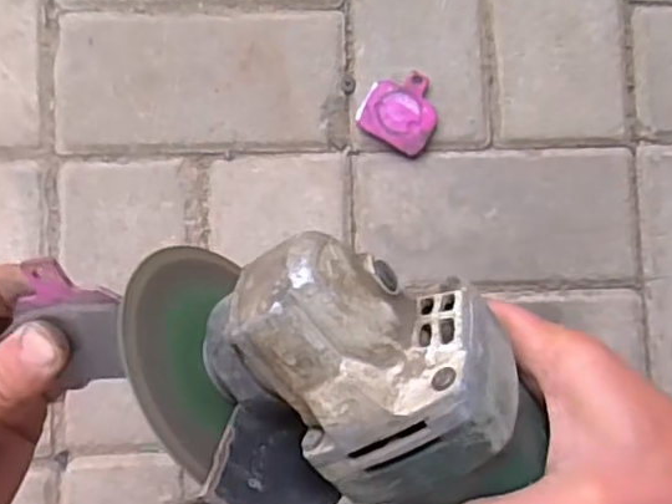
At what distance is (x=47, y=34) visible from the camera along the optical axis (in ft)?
1.626

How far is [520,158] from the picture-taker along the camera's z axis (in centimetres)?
51.1

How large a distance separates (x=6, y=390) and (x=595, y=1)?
17.74 inches

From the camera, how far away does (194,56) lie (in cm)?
49.5

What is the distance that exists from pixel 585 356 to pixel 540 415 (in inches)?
1.00

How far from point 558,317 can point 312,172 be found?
0.194 meters

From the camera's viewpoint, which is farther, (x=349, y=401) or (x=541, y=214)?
(x=541, y=214)

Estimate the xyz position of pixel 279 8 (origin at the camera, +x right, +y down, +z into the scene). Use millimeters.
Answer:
(-39, -166, 504)

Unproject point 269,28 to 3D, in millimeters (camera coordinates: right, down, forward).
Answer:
(-45, -152, 501)

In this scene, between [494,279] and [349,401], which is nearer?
[349,401]

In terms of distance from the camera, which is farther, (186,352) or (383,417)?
(186,352)

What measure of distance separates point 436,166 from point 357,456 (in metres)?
0.305

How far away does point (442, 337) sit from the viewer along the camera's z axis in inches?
9.21

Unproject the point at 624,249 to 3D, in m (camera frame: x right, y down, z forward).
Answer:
(0.198, -0.002, 0.512)

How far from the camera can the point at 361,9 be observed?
512 millimetres

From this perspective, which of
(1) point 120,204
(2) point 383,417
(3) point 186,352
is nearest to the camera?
(2) point 383,417

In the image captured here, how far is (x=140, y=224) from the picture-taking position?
0.490 m

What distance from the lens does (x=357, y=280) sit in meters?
0.240

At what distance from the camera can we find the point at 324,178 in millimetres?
504

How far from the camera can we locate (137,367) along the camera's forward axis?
229 mm

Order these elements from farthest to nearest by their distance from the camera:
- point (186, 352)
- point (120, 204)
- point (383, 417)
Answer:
point (120, 204), point (186, 352), point (383, 417)

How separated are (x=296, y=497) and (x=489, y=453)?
64mm

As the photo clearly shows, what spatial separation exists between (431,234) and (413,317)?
270 mm
